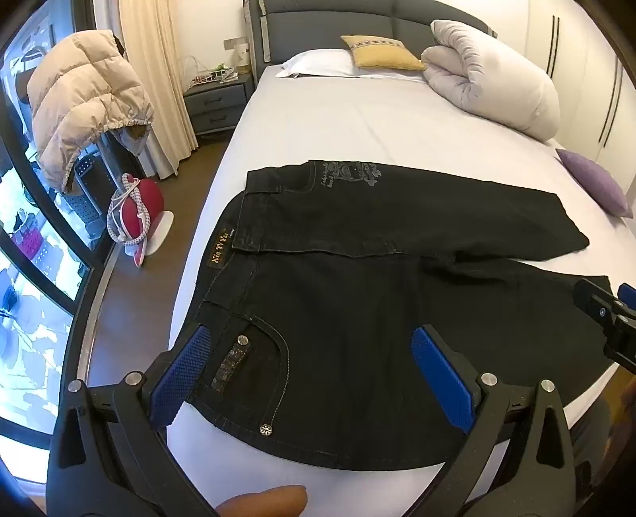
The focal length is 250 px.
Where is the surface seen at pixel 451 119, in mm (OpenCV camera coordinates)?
(620, -632, 822)

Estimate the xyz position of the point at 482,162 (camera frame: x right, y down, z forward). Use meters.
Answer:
(0.582, -0.338, 0.635)

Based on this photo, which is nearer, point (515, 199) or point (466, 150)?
point (515, 199)

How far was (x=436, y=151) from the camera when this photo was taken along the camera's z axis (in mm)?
652

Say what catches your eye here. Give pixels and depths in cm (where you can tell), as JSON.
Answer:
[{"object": "beige puffer jacket", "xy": [84, 100]}, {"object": "cream curtain", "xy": [155, 79]}, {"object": "spotted cord", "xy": [139, 213]}, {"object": "grey nightstand", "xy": [216, 100], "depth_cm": 133.7}]

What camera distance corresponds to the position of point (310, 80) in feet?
3.626

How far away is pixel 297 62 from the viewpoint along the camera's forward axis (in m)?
1.140

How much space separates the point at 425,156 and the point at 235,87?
1.369 metres

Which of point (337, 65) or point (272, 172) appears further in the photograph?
point (337, 65)

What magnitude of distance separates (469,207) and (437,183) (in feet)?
0.319

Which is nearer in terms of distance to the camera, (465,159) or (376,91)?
(465,159)

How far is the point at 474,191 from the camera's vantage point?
495 mm

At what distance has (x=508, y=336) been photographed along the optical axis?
0.272 meters

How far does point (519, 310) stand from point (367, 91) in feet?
3.784

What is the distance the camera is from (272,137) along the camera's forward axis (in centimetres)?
68.6

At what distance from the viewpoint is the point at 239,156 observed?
2.059 ft

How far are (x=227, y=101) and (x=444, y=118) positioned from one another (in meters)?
1.375

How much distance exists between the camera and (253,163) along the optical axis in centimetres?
60.0
